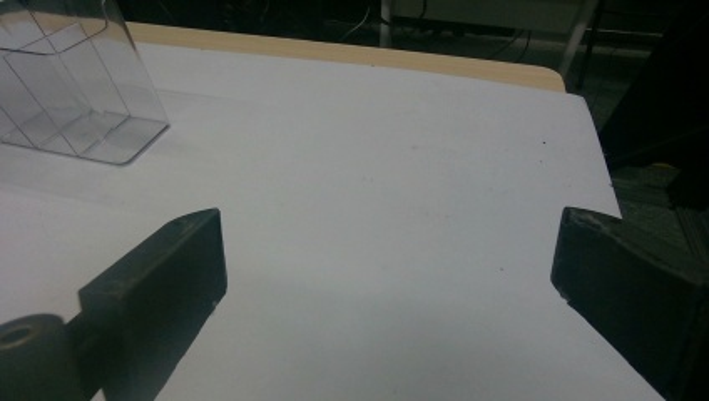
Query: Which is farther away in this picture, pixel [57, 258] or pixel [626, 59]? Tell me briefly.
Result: Pixel [626, 59], by depth.
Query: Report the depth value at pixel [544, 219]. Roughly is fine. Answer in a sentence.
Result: I'd say 226mm.
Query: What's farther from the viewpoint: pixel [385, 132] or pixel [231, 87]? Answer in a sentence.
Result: Pixel [231, 87] is the farther one.
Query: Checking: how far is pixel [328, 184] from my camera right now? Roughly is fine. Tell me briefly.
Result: Close to 250mm.
